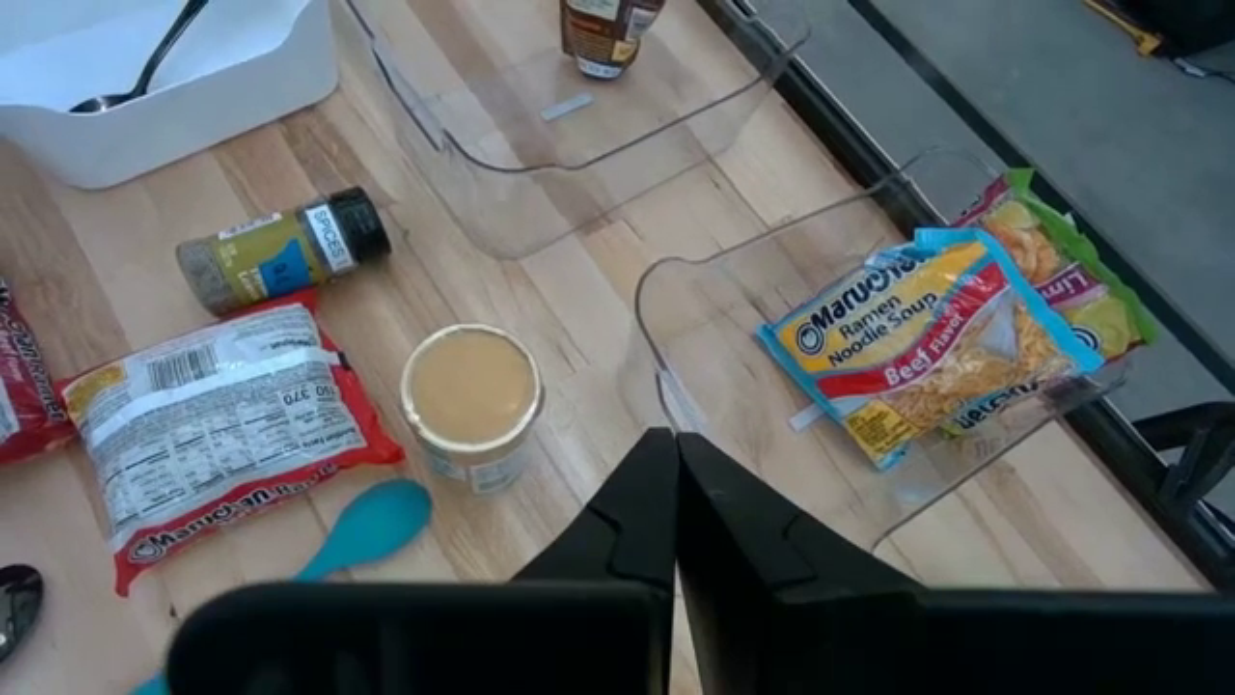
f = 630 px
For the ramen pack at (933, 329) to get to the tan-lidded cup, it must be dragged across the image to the left.
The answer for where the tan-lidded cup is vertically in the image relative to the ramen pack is down.
